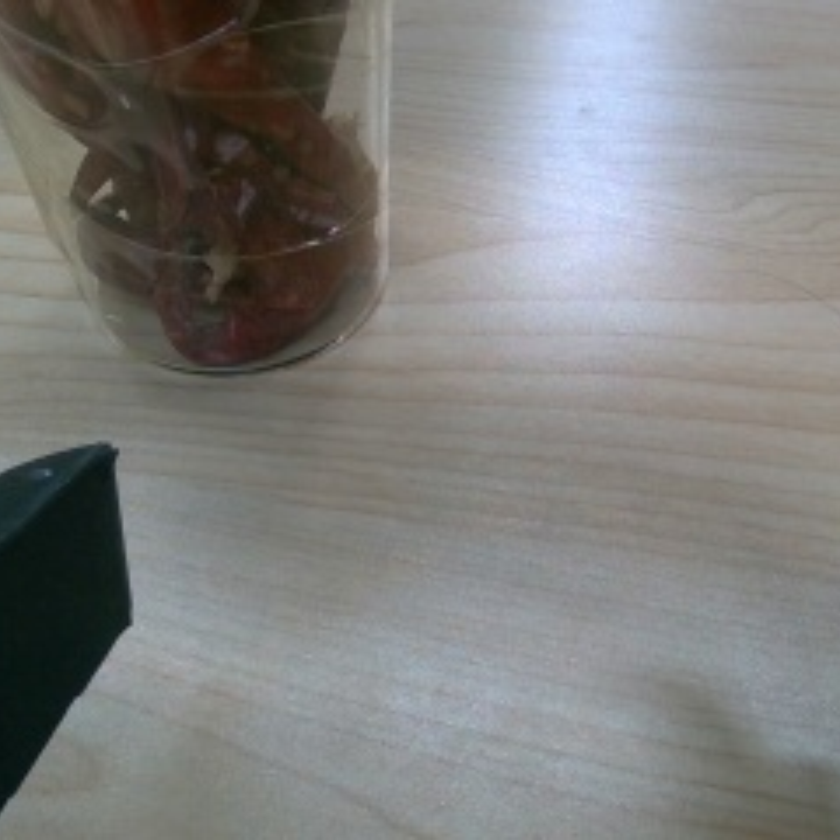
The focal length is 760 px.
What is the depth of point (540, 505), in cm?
13.3
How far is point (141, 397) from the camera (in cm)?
14.5
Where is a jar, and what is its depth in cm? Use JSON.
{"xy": [194, 110], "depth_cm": 10.9}
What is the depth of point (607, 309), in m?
0.163
